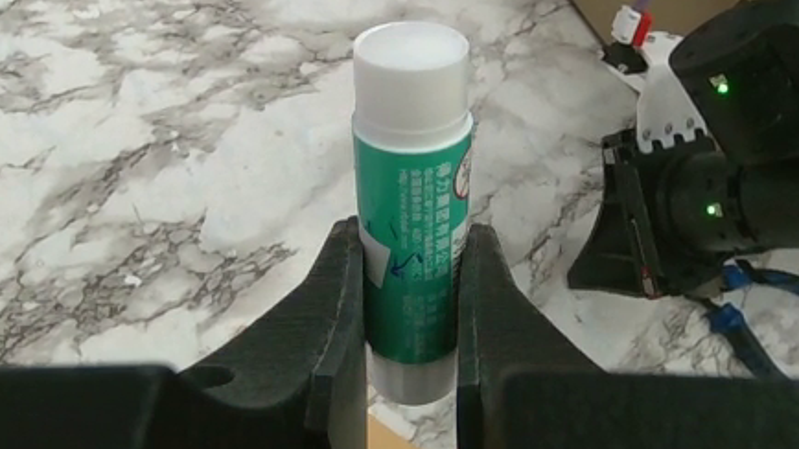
the white cap @ (409, 63) width (real):
17 mm
lens-to-green glue stick distance:
108 mm
the white cap @ (409, 63) camera depth:
104 mm
